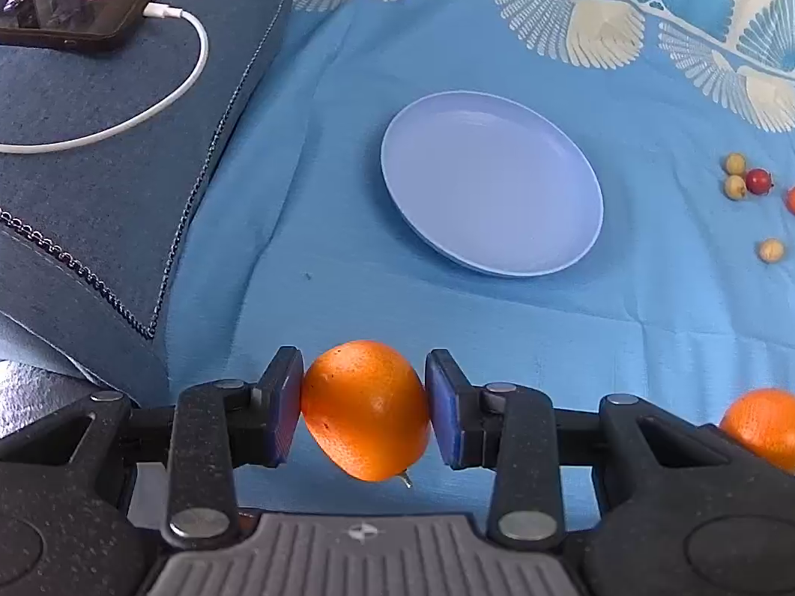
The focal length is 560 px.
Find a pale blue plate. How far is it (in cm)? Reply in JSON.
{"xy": [488, 180], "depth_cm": 45.5}
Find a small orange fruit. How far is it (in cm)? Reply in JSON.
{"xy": [364, 403], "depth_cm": 12.6}
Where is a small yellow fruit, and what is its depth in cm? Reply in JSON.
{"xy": [772, 248], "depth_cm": 45.3}
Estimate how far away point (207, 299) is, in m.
0.358
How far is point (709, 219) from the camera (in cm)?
48.2
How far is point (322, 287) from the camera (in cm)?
37.7
